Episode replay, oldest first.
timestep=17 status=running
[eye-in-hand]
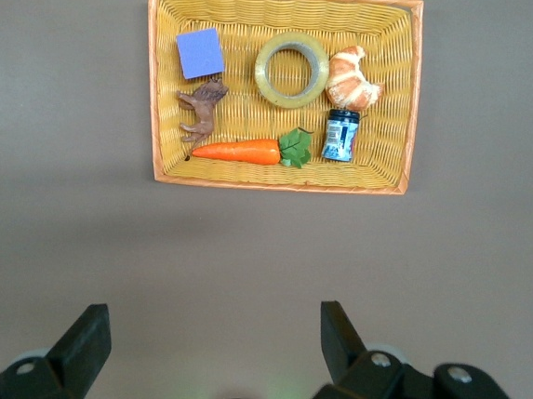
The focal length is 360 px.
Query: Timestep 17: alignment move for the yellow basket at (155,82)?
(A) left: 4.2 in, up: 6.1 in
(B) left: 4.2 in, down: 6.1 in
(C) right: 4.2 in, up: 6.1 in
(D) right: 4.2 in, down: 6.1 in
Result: A
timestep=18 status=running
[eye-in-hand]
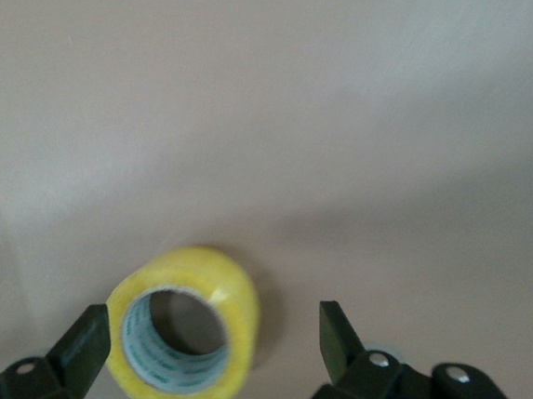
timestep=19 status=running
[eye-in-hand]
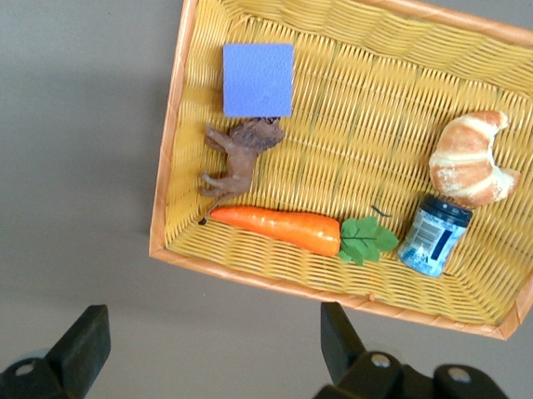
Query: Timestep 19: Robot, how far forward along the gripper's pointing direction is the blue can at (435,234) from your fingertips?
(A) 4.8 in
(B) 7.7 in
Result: B
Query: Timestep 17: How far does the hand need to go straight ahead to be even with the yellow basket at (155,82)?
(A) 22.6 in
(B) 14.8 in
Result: B
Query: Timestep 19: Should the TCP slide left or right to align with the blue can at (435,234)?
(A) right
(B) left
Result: A
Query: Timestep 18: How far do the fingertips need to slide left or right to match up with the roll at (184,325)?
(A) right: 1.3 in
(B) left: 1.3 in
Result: B
